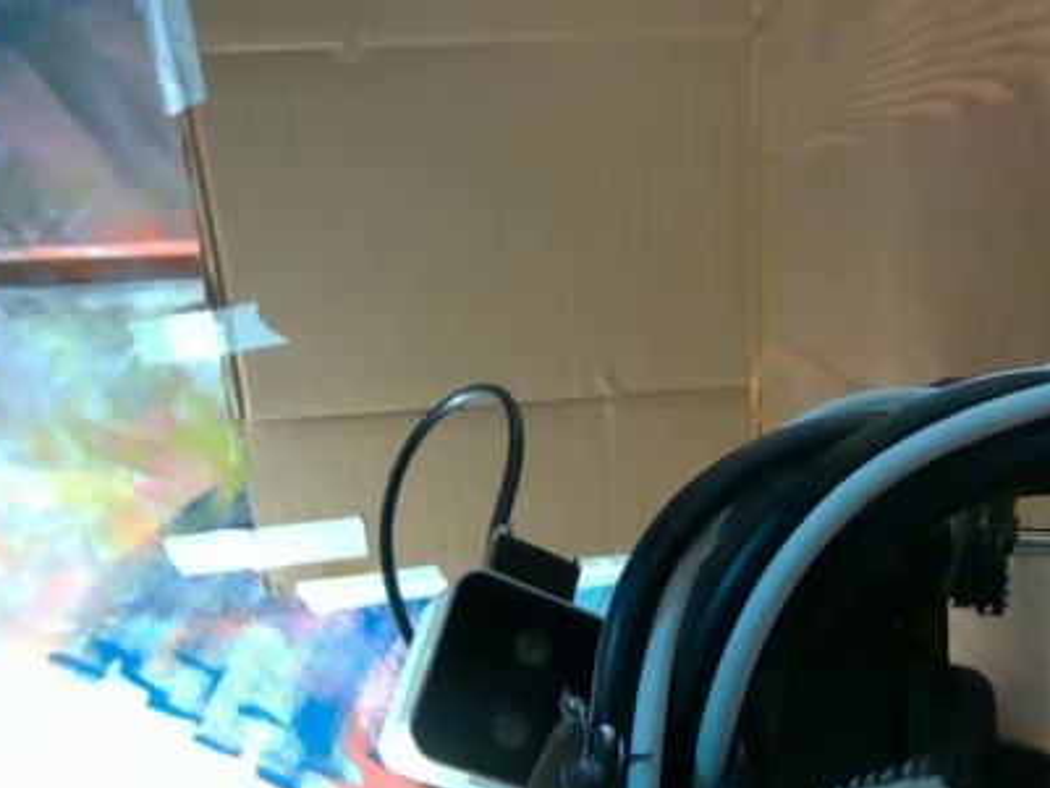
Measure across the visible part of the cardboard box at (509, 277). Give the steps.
Actual size ≈ 59.0 cm
Edge pixels: (213, 277), (755, 277)
Size in the image = 755 - 213 = 542 px
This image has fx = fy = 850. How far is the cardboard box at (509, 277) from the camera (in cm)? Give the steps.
Distance from the camera = focal length × actual size / size in the image = 850 × 59.0 / 542 = 92.5 cm
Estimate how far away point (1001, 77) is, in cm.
45.2
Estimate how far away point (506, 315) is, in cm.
94.8
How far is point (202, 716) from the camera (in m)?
1.04
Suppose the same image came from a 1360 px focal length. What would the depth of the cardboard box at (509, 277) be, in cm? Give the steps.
Distance from the camera = focal length × actual size / size in the image = 1360 × 59.0 / 542 = 148.0 cm
